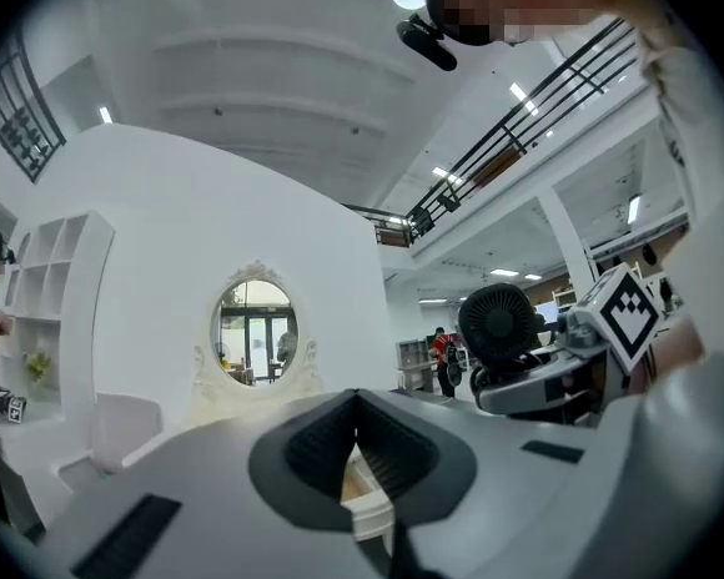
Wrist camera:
[request] Tell me how far into the scene the spot at pixel <275, 140> sits, measured from the camera.
(1) 7.19 metres
(2) 3.32 metres
(3) 15.59 metres
(4) 1.53 metres
[reply] (2) 3.32 metres
[request] Guess how far the spot at pixel <367, 291> is from the lens.
(1) 0.62 metres
(2) 2.03 metres
(3) 0.34 metres
(4) 1.12 metres
[reply] (4) 1.12 metres
[request] Tell me how far it is between the spot at pixel <367, 291> and the spot at pixel <371, 348>.
(1) 1.09 metres
(2) 0.60 metres
(3) 0.33 metres
(4) 0.19 metres
[reply] (3) 0.33 metres
